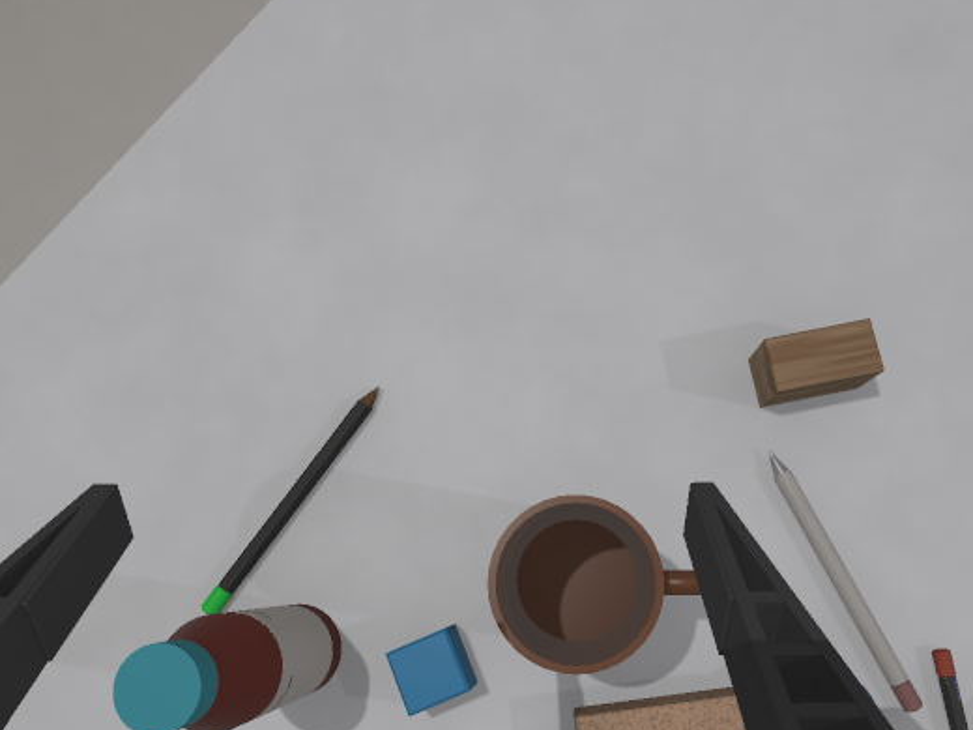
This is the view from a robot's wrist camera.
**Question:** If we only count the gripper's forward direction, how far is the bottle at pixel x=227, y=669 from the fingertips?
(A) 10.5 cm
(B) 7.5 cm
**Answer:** (A) 10.5 cm

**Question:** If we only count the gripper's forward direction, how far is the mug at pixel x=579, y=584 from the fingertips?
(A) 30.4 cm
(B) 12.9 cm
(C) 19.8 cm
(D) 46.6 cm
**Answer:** (C) 19.8 cm

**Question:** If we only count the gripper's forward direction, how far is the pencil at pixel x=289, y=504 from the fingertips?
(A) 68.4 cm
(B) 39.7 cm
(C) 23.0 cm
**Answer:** (C) 23.0 cm

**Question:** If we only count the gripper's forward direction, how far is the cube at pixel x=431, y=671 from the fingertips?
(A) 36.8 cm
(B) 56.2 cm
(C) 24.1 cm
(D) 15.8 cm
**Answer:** (D) 15.8 cm

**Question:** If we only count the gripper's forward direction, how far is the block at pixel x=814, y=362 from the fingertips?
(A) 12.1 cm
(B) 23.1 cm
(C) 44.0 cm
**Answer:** (B) 23.1 cm

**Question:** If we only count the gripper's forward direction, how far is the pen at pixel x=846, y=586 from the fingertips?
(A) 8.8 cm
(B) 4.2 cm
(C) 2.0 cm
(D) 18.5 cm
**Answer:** (D) 18.5 cm

